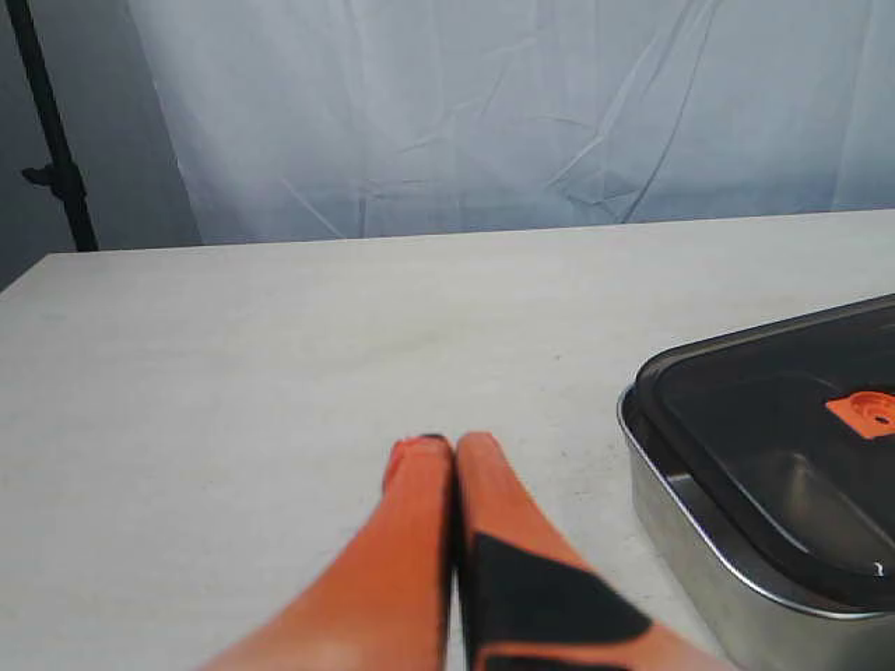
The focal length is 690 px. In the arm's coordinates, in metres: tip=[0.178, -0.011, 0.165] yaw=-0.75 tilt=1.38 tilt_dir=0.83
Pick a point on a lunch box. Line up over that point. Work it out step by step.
Lunch box: pixel (713, 561)
Spot straight below the gripper: below the image
Gap right in the image ≈ 0.099 m
Gap up in the image ≈ 0.089 m
Image right, in the arm's axes = (cos(yaw), sin(yaw)) = (cos(-0.75), sin(-0.75)) = (0.732, -0.682)
Image up, in the arm's axes = (-sin(yaw), cos(yaw)) = (0.682, 0.732)
Move = gap right · image right + gap up · image up = 0.099 · (0.732, -0.682) + 0.089 · (0.682, 0.732) = (0.133, -0.002) m
Goal = tip + move = (0.178, -0.011) + (0.133, -0.002) = (0.311, -0.013) m
Length of the move = √(0.133² + (-0.002)²) = 0.133 m
Lined up before moving (within 0.02 m)? 0.133 ≥ 0.02, so no
